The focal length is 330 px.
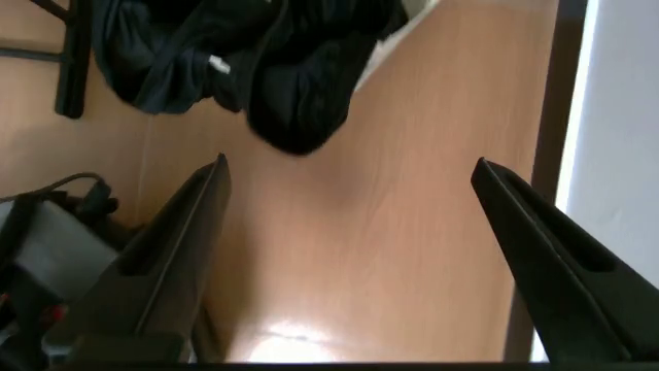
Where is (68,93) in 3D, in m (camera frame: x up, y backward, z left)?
(0.198, -0.708, 0.562)

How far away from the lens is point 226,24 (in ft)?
1.321

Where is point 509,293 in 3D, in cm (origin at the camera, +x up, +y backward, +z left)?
(-21.9, -67.9, -36.4)

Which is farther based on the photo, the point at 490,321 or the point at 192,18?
the point at 490,321

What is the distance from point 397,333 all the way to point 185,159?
58.4 cm

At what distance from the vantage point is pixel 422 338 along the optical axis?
683 mm

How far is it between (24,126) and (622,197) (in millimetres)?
1170

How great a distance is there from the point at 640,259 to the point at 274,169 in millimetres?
612

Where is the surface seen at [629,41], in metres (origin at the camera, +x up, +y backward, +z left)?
(0.221, -0.514, -0.460)

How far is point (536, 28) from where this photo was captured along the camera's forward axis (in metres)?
0.685

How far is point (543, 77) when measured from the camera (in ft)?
2.246

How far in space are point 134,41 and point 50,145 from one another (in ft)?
1.709

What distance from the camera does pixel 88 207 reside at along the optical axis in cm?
51.5

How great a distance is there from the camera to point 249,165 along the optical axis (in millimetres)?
722

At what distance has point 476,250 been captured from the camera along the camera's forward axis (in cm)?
68.8

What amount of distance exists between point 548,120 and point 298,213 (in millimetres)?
545

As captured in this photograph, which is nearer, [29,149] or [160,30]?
[160,30]

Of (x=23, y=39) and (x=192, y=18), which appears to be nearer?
(x=192, y=18)

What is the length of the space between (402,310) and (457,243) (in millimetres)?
179

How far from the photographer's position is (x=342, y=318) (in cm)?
69.7

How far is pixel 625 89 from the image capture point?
508 mm
